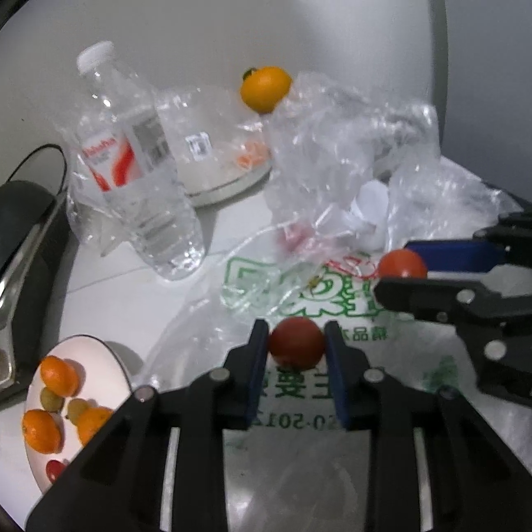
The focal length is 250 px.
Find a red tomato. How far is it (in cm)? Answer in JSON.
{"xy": [297, 345], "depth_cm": 11.0}
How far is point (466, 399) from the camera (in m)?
0.057
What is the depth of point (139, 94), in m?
0.127
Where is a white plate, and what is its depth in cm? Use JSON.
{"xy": [103, 379], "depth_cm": 14.8}
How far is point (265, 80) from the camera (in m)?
0.337
